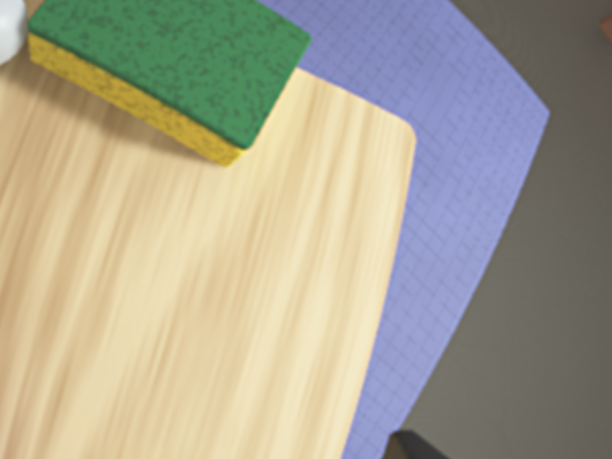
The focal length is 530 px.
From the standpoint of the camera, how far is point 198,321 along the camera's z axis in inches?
8.77

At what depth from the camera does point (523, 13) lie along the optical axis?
5.558 ft

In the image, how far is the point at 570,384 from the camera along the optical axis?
1506mm

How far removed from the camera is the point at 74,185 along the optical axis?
0.209 meters

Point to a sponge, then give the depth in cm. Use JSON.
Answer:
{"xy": [167, 43], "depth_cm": 20.4}

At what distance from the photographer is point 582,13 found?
1.903m

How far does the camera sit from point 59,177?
0.207 m
